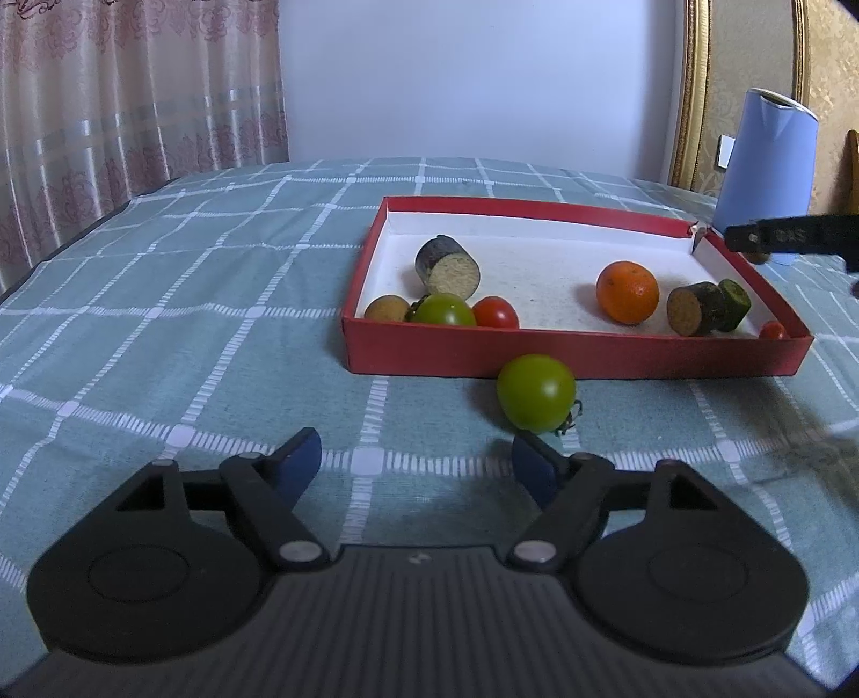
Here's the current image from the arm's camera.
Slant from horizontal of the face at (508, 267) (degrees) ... 1
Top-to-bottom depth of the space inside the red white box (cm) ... 2.9
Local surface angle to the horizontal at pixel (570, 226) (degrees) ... 67
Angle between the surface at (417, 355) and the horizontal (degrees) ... 87
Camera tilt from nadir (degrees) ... 51
